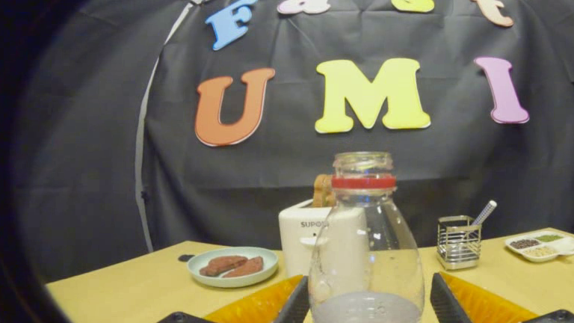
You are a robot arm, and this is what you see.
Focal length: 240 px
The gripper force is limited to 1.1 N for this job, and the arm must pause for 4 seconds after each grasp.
Which of these is closer to the viewer: the point at column 293, row 264 or the point at column 393, row 111? Answer in a sentence. Between the point at column 293, row 264 and the point at column 393, row 111, the one more in the foreground is the point at column 293, row 264.
Distance, the bottle @ column 366, row 263 to the point at column 258, row 193? In millimetres, please. No need to be exact. Answer in a sentence. Taking depth into account, the bottle @ column 366, row 263 and the point at column 258, row 193 are 663 mm apart.
Along the viewing direction, how far away is the toaster @ column 303, row 237? In millimetres, please. No need to be exact. Answer in a sentence. The camera's distance to the toaster @ column 303, row 237 comes out to 318 mm.
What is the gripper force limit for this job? The gripper force limit for this job is 1.1 N.
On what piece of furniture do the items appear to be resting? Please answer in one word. Table
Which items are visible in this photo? A clear bottle, a white toaster, a plate of food, a wire holder, a sectioned dish and colourful letters are visible.
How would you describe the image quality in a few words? Slightly soft, with darkened left corners.
Which one is more in the foreground, the bottle @ column 366, row 263 or the point at column 430, row 191? Answer in a sentence. Weighing the bottle @ column 366, row 263 against the point at column 430, row 191 for camera distance, the nearer is the bottle @ column 366, row 263.
